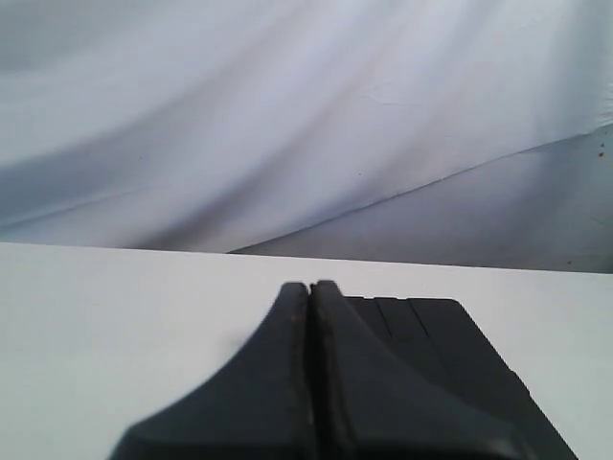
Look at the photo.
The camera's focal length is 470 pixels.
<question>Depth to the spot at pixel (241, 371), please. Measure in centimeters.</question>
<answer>7.5 centimeters.</answer>
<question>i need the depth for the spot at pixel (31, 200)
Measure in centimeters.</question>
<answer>92.8 centimeters.</answer>
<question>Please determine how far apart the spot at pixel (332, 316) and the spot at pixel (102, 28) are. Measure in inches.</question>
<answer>35.6 inches.</answer>
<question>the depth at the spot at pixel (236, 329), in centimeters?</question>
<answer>55.3 centimeters.</answer>
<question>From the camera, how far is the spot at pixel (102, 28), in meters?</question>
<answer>0.848 meters.</answer>
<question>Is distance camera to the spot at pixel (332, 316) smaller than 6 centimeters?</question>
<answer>No.</answer>
